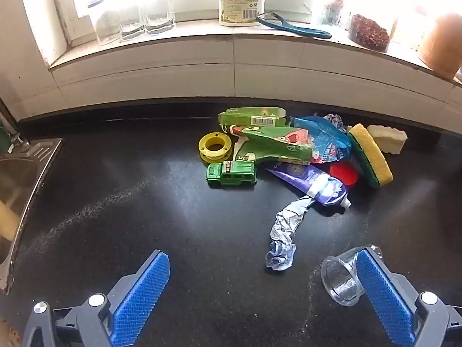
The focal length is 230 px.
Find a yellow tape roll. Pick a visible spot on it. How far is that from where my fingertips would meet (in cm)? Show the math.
Where the fingertips would meet: at (259, 246), depth ≈ 13.1 cm
Yellow tape roll: at (214, 139), depth ≈ 39.0 cm
Forward = object depth - fingertip depth = 39.0 - 13.1 = 25.9 cm
Right of the fingertips ≈ -7.9 cm
Down from the fingertips ≈ -11.6 cm
Distance = √(forward² + right² + down²) = √(25.9² + (-7.9)² + (-11.6)²) = 29.5 cm
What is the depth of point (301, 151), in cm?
33.3
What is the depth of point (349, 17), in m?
0.297
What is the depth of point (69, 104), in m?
0.400
